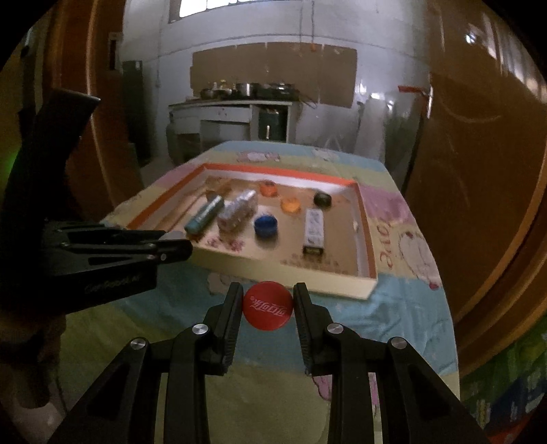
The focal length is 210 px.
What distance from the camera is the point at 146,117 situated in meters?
2.173

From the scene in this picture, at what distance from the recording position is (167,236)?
0.176m

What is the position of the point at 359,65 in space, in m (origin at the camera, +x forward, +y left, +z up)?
(1.409, -0.858, 1.617)

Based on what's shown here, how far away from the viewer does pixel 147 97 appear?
205.1cm

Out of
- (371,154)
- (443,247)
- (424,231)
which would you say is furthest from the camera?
(371,154)

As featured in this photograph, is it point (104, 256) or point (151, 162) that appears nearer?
point (104, 256)

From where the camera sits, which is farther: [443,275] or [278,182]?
[443,275]

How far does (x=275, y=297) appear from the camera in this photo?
11.3cm

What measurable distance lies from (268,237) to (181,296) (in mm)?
129

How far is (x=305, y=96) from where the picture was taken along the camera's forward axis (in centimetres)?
174.3

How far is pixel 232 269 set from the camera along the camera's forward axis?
21.1 centimetres

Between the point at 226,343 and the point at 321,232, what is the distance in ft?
0.692

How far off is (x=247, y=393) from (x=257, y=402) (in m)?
0.011

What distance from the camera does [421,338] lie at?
0.154 metres

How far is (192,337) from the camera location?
6.8 centimetres

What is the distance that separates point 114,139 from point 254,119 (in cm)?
156.7

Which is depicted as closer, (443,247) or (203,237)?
(203,237)

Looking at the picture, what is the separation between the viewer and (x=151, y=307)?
18.2cm

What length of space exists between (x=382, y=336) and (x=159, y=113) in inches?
120.75

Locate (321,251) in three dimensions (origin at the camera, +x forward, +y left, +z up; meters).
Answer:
(0.241, -0.061, -0.021)

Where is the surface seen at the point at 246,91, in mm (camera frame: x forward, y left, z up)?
(1517, 202, 1228)

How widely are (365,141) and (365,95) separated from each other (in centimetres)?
82.4

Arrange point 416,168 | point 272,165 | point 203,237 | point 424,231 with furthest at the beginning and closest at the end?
point 416,168 → point 424,231 → point 272,165 → point 203,237
